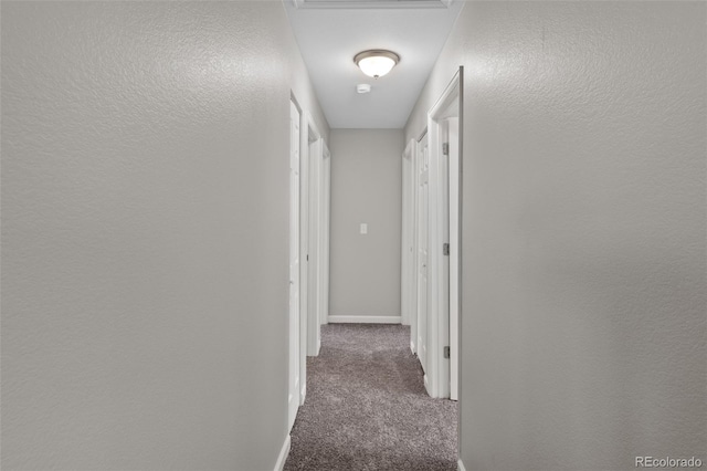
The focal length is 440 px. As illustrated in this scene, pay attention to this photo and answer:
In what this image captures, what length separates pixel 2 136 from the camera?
54cm

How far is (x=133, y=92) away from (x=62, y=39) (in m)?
0.17

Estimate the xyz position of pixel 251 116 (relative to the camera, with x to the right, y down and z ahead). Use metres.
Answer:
(-0.37, -0.43, 1.59)

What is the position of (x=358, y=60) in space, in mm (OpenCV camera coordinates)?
(33, -1155, 2871)

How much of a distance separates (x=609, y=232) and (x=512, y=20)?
910mm

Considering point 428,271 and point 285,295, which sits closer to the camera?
point 285,295

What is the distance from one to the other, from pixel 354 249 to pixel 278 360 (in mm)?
3120

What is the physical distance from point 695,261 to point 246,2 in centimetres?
148

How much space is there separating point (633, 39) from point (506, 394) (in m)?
1.16

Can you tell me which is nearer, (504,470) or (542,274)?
(542,274)

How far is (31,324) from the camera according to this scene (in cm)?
59

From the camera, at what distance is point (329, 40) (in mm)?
2605

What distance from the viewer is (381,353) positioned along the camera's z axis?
159 inches

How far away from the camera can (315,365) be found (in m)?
3.71

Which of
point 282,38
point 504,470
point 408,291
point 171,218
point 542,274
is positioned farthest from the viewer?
point 408,291

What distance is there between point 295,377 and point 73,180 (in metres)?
2.35

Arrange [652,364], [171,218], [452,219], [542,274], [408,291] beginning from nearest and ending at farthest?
[652,364]
[171,218]
[542,274]
[452,219]
[408,291]

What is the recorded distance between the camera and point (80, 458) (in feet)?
2.24

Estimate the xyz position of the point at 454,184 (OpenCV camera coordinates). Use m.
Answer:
(0.70, -0.35, 2.99)

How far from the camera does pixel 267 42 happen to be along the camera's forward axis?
1.85 meters

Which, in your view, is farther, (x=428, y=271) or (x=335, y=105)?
(x=335, y=105)

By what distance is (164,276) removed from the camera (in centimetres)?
94

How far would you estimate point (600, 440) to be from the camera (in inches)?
38.1
